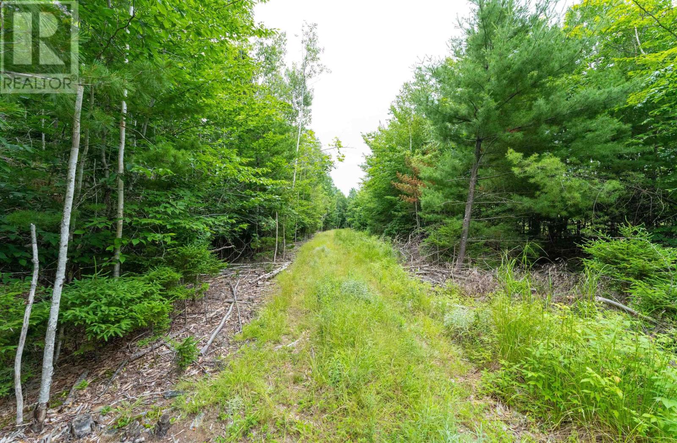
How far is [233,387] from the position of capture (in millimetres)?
2152

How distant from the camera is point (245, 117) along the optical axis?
4695 mm

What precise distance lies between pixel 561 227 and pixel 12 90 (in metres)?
11.6

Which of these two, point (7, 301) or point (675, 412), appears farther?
point (7, 301)

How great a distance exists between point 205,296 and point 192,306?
497mm

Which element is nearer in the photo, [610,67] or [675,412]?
[675,412]

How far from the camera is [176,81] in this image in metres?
3.04

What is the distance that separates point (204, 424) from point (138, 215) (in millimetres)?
3294

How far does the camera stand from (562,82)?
5359 millimetres

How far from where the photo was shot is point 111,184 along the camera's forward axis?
9.50 ft

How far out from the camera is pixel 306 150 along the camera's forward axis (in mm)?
9766

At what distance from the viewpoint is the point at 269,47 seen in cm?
971

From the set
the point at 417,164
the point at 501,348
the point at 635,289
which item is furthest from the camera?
the point at 417,164

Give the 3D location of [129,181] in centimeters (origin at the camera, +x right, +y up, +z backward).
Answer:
(-320, 61, -312)

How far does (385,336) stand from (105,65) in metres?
4.93

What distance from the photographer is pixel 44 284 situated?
9.62 ft

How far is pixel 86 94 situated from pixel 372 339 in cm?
471

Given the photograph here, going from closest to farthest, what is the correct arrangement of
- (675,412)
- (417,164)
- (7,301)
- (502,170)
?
(675,412), (7,301), (502,170), (417,164)

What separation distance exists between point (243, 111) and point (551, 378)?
6.59m

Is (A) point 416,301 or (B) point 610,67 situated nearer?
(A) point 416,301

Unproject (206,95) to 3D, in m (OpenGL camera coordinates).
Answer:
(-2.26, 2.15, -3.50)

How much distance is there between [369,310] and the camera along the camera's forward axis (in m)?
3.47

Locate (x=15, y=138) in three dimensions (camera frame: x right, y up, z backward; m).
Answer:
(-4.20, 1.08, -2.66)
